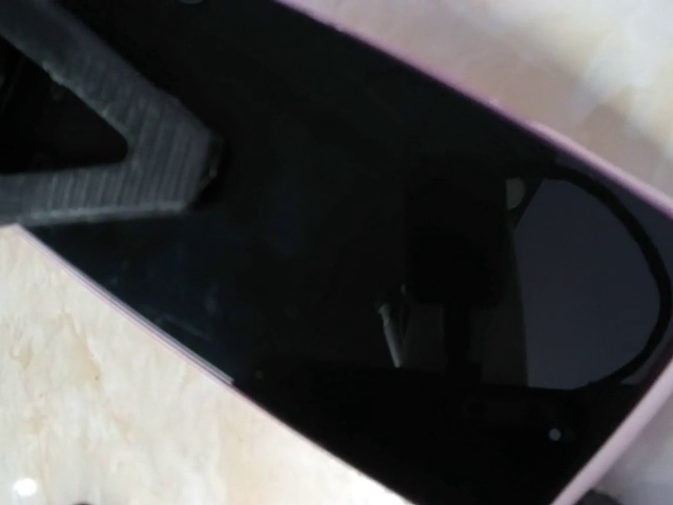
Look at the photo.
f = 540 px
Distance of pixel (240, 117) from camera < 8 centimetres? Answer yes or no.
No
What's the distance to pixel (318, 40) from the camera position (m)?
0.095 metres
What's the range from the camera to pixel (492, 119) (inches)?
3.5 inches
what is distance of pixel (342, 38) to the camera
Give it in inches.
3.7 inches
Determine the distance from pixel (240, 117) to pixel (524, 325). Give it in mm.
64 millimetres
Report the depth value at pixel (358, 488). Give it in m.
0.127 metres
